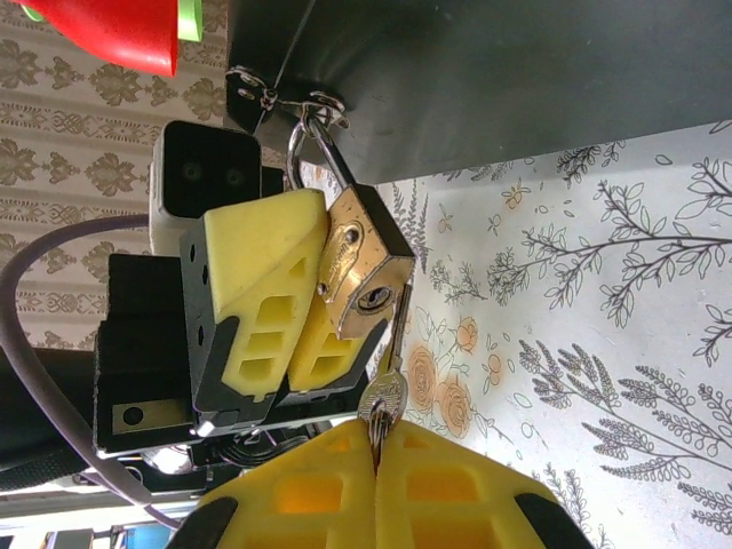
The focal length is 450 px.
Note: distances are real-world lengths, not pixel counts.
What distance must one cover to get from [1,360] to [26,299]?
2.104 feet

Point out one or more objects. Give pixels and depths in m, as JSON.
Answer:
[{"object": "thin metal key", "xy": [383, 396], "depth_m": 0.090}, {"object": "small brass padlock", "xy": [364, 269], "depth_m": 0.099}]

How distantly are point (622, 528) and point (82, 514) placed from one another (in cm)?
80.6

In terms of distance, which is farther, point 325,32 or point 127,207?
point 127,207

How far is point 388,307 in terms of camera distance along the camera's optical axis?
109 mm

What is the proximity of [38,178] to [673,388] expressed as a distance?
0.83 metres

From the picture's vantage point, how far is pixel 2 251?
26.59 inches

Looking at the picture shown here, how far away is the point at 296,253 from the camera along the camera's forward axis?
0.369ft

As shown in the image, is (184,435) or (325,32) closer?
(325,32)

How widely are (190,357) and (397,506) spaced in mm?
95

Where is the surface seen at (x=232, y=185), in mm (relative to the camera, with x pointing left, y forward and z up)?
(59, 194, 38)

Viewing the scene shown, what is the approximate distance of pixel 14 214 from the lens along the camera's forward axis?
0.67 m

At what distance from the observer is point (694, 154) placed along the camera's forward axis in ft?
0.39

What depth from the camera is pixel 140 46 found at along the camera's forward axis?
39.1 cm

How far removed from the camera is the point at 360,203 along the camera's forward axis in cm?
10.5

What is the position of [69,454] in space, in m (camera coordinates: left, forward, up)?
(0.128, 0.188, -0.077)

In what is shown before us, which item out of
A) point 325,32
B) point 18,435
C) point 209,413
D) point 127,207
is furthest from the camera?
point 127,207

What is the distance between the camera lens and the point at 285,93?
0.14m
